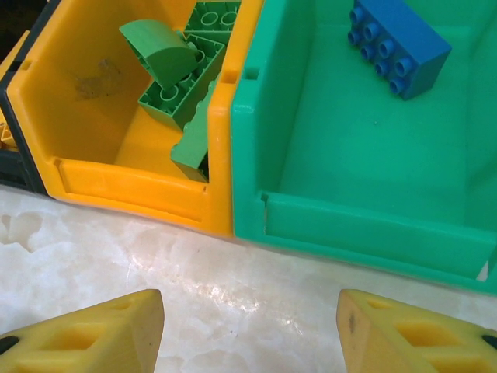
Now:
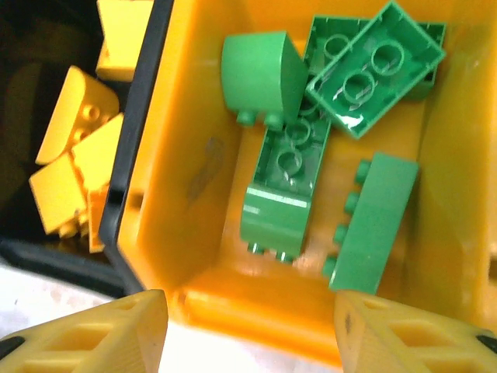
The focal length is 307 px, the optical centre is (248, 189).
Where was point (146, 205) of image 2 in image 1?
[32, 68]
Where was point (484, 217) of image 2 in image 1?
[229, 53]
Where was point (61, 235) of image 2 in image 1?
out of view
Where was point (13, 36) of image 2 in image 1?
out of view
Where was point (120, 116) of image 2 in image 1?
hidden
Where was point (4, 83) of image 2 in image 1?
out of view
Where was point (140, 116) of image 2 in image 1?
[44, 20]
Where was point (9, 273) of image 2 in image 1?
out of view
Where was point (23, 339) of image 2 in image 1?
on the gripper
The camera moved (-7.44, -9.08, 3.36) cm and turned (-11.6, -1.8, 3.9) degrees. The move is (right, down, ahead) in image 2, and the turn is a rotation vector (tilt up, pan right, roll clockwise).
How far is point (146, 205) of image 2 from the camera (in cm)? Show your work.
Same point in image 1: (32, 68)
Lens distortion: small
With the camera's turn undone = (32, 68) rotated by (11.6, 1.8, -3.9) degrees = (14, 10)
Disparity in y = 10 - 205 = -195 px
Pixels from centre = 10 - 189 = -179 px
Depth = (focal length * move down - pixels from centre * move ahead) / disparity = (307 * (-9.08) - (-179) * 3.36) / (-195) = (-2787.56 - (-601.44)) / (-195) = -2186.12 / (-195) = 11.2 cm
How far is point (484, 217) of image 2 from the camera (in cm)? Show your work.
Same point in image 1: (229, 53)
Lens distortion: small
With the camera's turn undone = (229, 53) rotated by (11.6, 1.8, -3.9) degrees = (224, -28)
Disparity in x = 224 - 484 = -260 px
Pixels from centre = 224 - 248 = -24 px
Depth = (focal length * move right - pixels from centre * move ahead) / disparity = (307 * (-7.44) - (-24) * 3.36) / (-260) = (-2284.08 - (-80.64)) / (-260) = -2203.44 / (-260) = 8.5 cm
